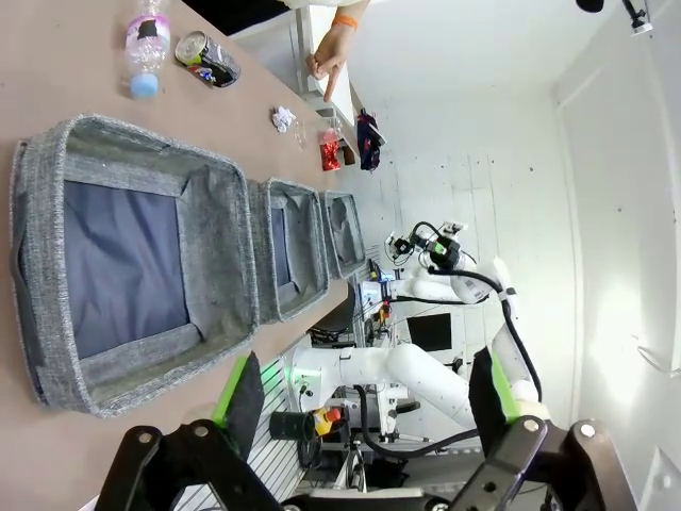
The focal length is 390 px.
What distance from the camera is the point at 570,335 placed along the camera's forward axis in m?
3.454

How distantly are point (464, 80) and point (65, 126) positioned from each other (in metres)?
3.803

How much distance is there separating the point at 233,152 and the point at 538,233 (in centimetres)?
358.3

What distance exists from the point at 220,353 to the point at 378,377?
0.728m

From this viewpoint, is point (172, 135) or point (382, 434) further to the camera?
point (382, 434)

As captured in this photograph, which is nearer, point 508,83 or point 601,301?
point 601,301

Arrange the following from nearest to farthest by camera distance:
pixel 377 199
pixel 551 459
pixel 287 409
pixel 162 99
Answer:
1. pixel 551 459
2. pixel 162 99
3. pixel 287 409
4. pixel 377 199

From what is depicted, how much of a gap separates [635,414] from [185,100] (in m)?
3.165

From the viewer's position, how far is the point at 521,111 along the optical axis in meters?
3.472

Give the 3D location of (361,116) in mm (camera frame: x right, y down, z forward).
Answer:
(131, -1167, 2973)

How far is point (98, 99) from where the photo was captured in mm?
322

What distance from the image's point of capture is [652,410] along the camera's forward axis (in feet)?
6.099

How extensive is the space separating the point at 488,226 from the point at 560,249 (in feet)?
2.575

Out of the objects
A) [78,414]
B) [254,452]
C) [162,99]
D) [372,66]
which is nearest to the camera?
[78,414]

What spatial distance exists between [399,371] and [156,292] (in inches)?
29.11

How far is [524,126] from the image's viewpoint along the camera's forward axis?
3.481 metres

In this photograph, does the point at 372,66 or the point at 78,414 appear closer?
the point at 78,414

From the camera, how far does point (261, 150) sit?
0.723 metres

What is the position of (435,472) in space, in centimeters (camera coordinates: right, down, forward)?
(88.8, 206.6, 332.8)

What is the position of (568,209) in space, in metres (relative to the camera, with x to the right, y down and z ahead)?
(2.248, -0.522, 3.414)

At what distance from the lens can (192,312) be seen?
1.508 feet

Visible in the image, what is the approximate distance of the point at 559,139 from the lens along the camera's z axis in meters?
3.386

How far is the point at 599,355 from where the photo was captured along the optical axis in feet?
9.418
